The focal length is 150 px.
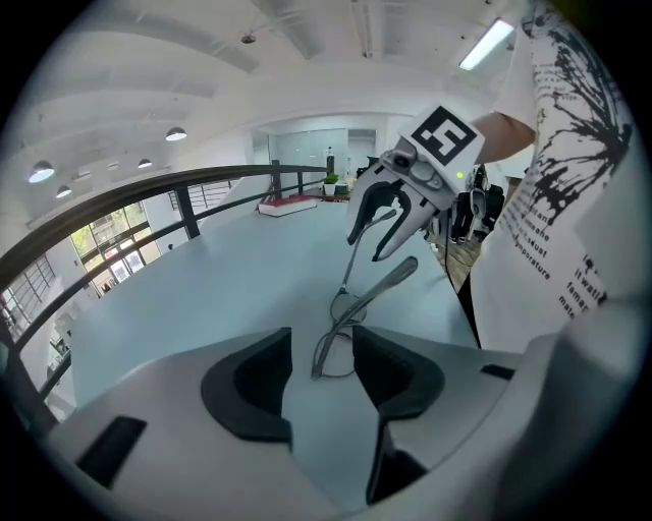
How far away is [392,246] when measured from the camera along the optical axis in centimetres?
17.9

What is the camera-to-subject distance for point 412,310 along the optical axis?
22.9 cm

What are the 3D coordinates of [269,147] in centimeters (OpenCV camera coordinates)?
(-183.8, -367.0, 435.4)

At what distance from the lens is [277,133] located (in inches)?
172.52

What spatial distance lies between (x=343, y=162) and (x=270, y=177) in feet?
8.851

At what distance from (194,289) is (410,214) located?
409 millimetres

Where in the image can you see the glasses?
(344,315)

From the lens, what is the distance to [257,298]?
0.256 metres

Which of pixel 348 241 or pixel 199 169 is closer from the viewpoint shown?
pixel 348 241

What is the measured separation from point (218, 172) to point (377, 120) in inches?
194.34

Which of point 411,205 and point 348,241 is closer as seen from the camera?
point 411,205

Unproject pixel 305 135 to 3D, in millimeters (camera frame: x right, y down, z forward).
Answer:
(-646, -4074, 4386)

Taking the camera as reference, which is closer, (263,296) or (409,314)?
(409,314)

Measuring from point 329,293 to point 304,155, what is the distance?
5.760 m

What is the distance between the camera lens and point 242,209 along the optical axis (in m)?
1.026

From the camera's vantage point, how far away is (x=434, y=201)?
5.84 inches

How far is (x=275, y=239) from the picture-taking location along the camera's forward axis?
0.471 metres

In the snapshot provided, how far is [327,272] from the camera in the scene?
32.5 centimetres
